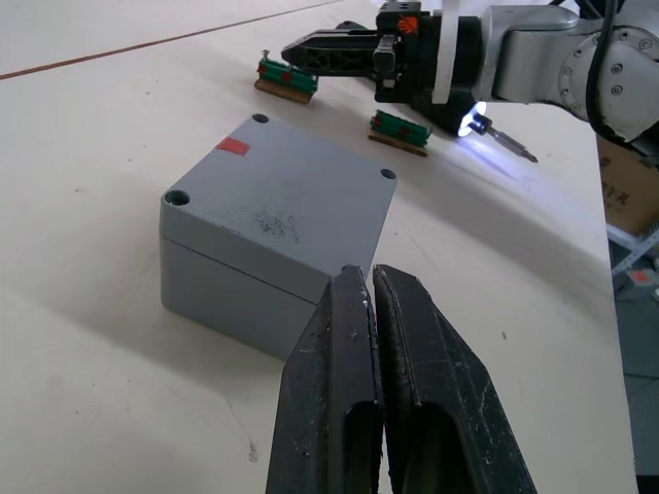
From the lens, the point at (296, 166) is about 17 centimeters away.
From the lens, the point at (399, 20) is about 26 centimeters away.
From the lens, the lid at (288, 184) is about 15 centimeters away.
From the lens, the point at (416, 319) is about 7 centimeters away.
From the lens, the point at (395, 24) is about 27 centimeters away.
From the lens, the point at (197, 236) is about 13 centimeters away.
